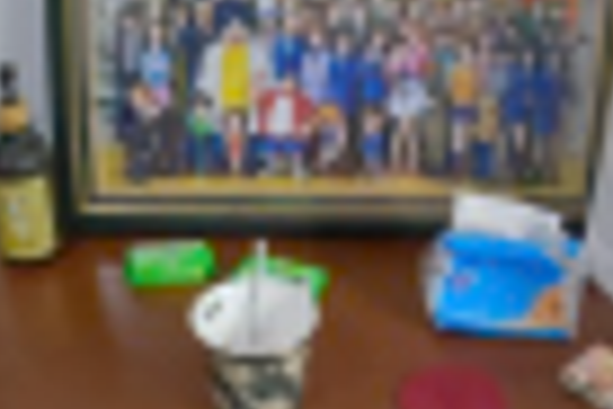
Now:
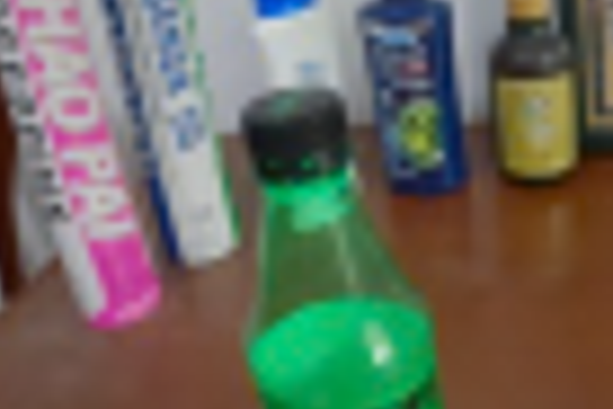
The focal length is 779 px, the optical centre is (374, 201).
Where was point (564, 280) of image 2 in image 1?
[13, 358]
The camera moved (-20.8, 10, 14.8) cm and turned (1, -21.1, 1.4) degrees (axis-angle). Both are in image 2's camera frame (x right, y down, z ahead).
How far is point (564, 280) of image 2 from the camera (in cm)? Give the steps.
In image 1: (13, 358)
Lens distortion: too large to triangulate
Depth ≈ 55.4 cm
